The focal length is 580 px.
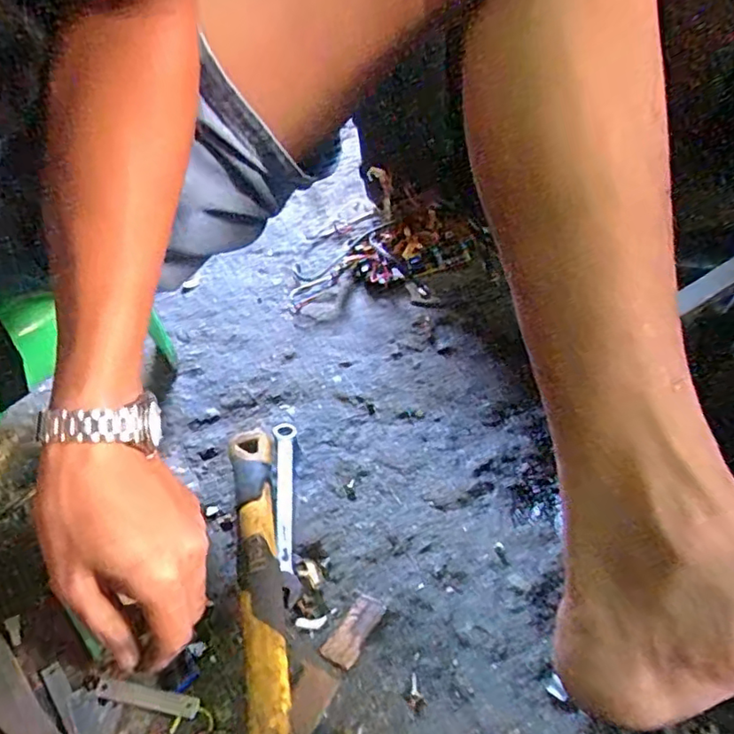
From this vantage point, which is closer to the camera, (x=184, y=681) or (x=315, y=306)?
(x=184, y=681)

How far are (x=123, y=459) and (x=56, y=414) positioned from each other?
42 millimetres

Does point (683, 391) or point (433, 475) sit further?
point (433, 475)

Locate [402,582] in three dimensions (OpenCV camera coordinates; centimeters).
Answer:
(2.3, 14.5, 38.9)

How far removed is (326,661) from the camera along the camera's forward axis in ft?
1.14

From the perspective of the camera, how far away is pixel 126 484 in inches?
12.00

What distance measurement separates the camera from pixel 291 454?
48.9 centimetres

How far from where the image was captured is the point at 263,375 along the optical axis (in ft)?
1.90

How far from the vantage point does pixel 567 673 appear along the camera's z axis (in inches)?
12.07

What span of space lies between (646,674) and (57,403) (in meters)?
0.32

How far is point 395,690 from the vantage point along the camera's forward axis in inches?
13.13

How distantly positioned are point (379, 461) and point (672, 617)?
244 millimetres

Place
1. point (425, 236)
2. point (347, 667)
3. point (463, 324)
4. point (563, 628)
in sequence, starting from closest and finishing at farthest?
point (563, 628)
point (347, 667)
point (463, 324)
point (425, 236)

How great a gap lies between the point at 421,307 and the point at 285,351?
15.8 cm

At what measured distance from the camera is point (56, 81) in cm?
29.4

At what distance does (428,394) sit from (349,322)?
0.15 m

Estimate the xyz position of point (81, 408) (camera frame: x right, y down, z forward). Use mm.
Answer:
(-150, 22, 299)

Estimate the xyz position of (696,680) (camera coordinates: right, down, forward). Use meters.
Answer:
(0.153, 0.146, 0.276)

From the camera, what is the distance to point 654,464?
11.78 inches

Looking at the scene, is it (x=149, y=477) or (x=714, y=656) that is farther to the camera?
(x=149, y=477)

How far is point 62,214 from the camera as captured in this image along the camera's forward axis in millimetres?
302

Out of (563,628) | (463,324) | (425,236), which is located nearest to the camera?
(563,628)

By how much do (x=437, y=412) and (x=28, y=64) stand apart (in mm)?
382
